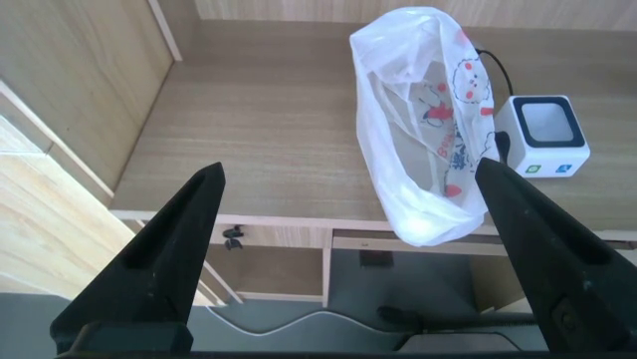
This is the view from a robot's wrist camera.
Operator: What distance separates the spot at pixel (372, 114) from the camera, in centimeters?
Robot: 40.2
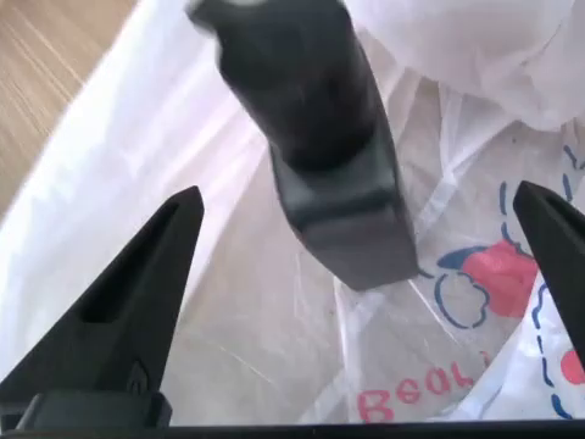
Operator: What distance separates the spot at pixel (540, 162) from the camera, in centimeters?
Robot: 15.8
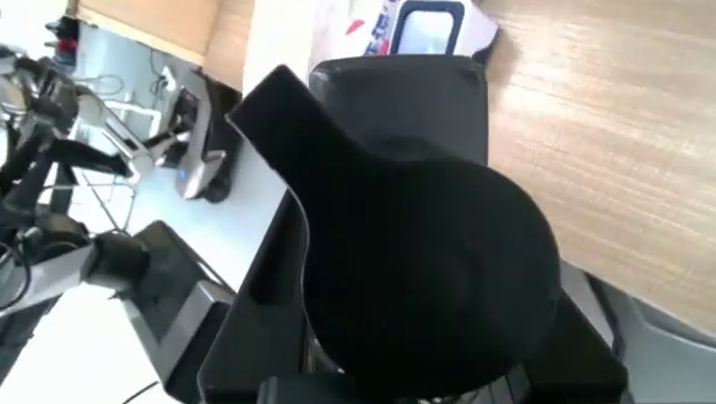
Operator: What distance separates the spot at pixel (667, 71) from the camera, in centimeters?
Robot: 33.4
